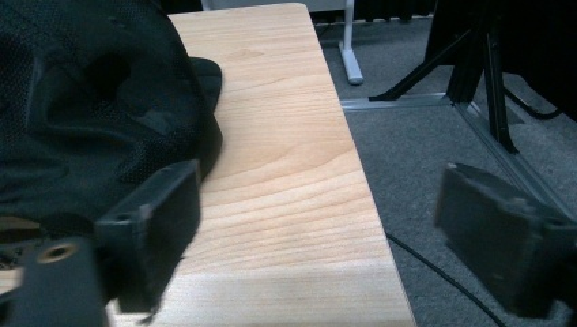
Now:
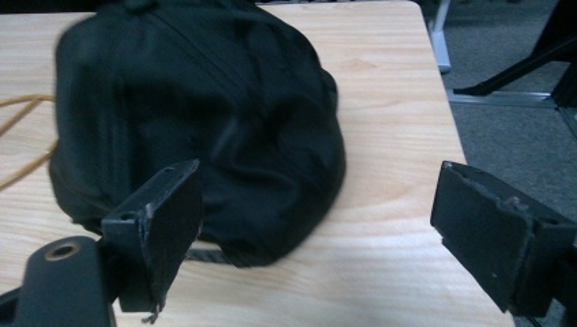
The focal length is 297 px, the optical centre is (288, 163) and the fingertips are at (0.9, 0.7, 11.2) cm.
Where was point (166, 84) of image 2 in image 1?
out of view
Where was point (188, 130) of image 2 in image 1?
out of view
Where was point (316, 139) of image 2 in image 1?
[168, 98]
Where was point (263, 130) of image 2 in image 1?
[85, 81]
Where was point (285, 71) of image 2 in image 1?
[117, 23]
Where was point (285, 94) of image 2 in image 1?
[114, 44]
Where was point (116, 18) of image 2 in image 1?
out of view
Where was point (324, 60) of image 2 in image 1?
[212, 54]
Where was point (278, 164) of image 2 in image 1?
[115, 123]
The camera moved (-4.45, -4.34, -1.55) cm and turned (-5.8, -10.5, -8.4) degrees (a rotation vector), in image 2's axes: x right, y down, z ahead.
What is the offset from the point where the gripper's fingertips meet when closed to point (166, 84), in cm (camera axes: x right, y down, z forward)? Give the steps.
Same point in image 1: out of view, so can't triangulate
Depth by eye ≈ 13.7 cm
Right of the camera = (x - centre x) × depth / focal length = (166 - 288) × 13.7 / 297 = -5.6 cm
Down from the camera = (y - centre y) × depth / focal length = (84 - 163) × 13.7 / 297 = -3.6 cm
From the fingertips = (right, down, depth) - fingertips = (-5.6, -3.6, 13.7) - (0.9, 0.7, 11.2) = (-6.5, -4.3, 2.5) cm
Is that point where the fingertips would close? no
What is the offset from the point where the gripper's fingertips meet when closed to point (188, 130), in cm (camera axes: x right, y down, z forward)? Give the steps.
Same point in image 1: out of view, so can't triangulate
Depth by eye ≈ 14.7 cm
Right of the camera = (x - centre x) × depth / focal length = (188 - 288) × 14.7 / 297 = -4.9 cm
Down from the camera = (y - centre y) × depth / focal length = (130 - 163) × 14.7 / 297 = -1.6 cm
From the fingertips = (right, down, depth) - fingertips = (-4.9, -1.6, 14.7) - (0.9, 0.7, 11.2) = (-5.8, -2.3, 3.5) cm
Is that point where the fingertips would close? no
